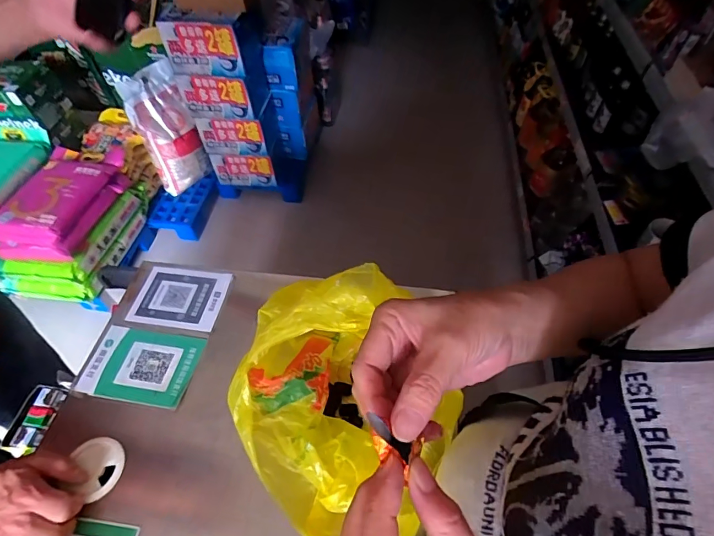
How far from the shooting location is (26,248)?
1381 millimetres

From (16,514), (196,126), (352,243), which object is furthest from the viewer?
(352,243)

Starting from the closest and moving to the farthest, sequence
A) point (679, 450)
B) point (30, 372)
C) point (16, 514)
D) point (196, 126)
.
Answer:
point (679, 450) → point (16, 514) → point (30, 372) → point (196, 126)

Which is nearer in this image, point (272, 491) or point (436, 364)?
point (436, 364)

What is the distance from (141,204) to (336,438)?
1655mm

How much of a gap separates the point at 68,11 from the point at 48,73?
1568 millimetres

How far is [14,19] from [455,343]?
0.599 metres

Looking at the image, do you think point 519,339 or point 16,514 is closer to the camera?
point 519,339

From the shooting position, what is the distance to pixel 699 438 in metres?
0.179

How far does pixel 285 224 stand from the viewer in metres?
2.050

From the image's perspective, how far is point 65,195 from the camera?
4.690 feet

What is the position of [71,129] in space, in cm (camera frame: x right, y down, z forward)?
(-124.0, -60.0, 177.5)

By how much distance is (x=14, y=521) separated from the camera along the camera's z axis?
400mm

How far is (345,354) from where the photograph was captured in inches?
20.78

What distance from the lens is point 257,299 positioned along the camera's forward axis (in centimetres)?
92.8

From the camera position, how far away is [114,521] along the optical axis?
43.8cm

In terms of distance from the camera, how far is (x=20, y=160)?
1531mm

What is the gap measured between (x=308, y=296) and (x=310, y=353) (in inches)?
3.08

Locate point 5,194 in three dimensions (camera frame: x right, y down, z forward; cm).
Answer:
(-123.0, -25.5, 142.6)

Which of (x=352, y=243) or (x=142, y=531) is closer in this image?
(x=142, y=531)

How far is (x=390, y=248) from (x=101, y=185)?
1.470 m

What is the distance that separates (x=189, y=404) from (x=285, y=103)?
171.9 centimetres

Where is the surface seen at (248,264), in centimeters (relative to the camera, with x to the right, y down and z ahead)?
(-55.0, -1.5, 206.1)
